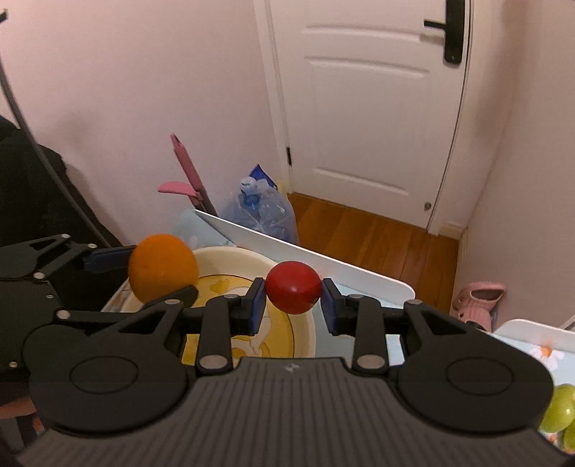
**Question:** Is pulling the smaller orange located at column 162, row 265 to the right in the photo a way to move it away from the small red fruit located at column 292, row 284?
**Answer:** No.

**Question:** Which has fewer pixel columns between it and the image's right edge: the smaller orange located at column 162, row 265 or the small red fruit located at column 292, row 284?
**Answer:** The small red fruit.

